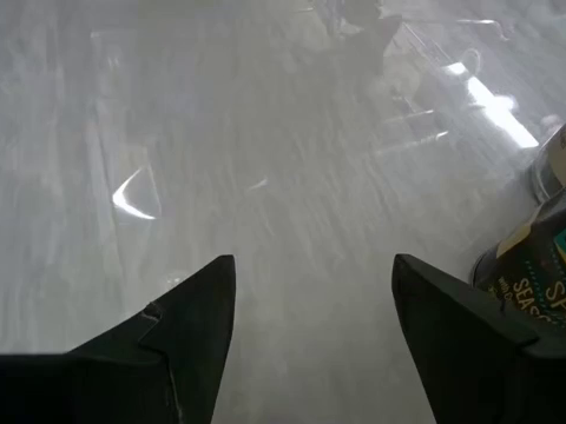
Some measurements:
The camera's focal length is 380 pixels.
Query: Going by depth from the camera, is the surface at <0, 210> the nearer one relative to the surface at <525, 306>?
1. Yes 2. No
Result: 2.
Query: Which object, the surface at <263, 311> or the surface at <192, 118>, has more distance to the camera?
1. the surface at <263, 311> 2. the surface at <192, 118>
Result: 2.
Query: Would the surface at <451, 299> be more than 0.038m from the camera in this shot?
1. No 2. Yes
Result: 2.
